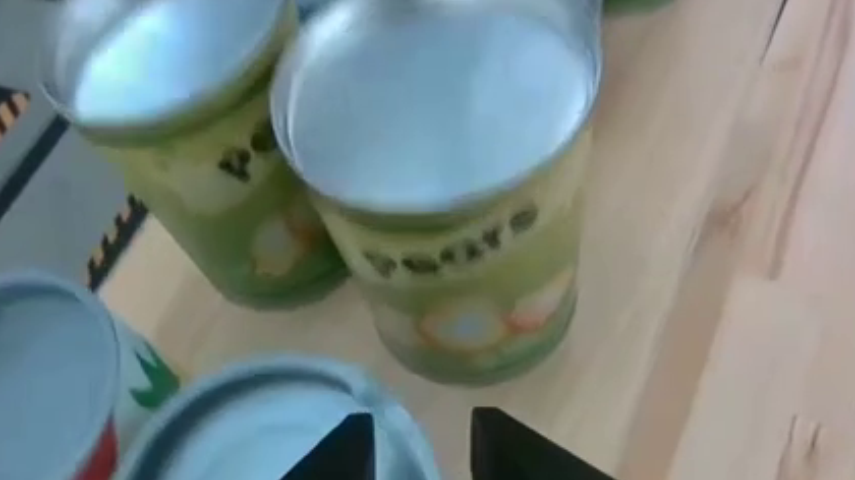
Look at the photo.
**Question:** How far to the left or right of where the gripper is pointing is the can at pixel x=440, y=147 (m)? Format: JSON Positive means right.
**Answer:** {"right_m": 0.005}

**Question:** How far must the jaws travel forward to reach the level of the can at pixel x=440, y=147 (m)? Format: JSON
**Answer:** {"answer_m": 0.031}

